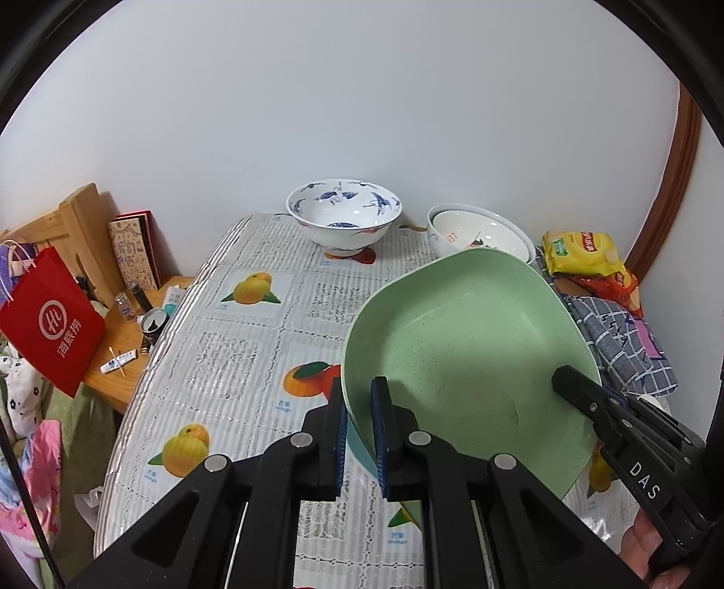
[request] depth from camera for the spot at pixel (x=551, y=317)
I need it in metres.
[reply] 0.145 metres.
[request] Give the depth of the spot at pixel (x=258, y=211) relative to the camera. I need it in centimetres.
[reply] About 53.1 centimetres.
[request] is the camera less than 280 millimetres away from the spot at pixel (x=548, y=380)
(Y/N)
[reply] Y
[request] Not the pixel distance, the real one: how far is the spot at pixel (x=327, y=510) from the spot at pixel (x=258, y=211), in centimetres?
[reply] Straight line: 54.2 centimetres.
